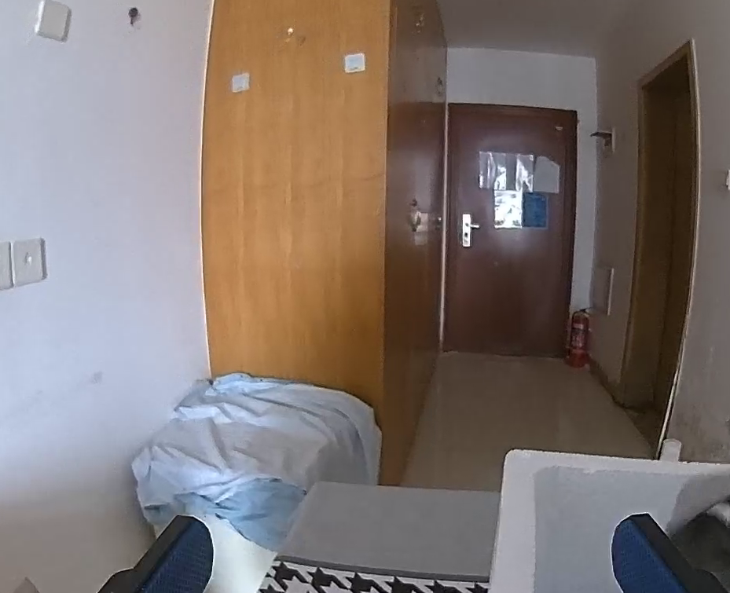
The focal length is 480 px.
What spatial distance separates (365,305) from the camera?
142.2 cm

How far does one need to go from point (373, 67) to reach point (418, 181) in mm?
828

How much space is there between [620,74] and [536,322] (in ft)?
6.864

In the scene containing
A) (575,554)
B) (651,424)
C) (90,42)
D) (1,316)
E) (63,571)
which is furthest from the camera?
(651,424)

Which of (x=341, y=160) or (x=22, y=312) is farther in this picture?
(x=341, y=160)

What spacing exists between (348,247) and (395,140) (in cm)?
38.2

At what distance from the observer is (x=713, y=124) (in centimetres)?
155.4

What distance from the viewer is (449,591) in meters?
0.353

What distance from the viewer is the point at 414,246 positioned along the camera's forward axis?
6.718 feet

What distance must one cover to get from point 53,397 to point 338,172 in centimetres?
95.6

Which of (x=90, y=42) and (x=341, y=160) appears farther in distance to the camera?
(x=341, y=160)

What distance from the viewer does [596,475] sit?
0.833 feet

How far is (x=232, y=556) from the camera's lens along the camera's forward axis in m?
1.054

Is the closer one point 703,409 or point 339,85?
point 339,85

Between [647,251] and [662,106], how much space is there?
2.947ft

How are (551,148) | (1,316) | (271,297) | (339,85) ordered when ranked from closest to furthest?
(1,316) < (339,85) < (271,297) < (551,148)

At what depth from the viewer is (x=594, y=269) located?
351.9cm

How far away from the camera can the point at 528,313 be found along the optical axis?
3.776 meters

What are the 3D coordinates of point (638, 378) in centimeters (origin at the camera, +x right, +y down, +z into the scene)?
(165.6, 45.6, 257.3)

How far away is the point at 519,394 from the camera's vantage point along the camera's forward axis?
9.638 ft

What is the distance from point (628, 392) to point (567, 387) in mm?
491

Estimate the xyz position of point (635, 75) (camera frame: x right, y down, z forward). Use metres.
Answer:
(1.623, -1.471, 2.480)

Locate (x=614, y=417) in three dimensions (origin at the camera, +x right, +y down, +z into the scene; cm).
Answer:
(145.8, 67.3, 249.3)
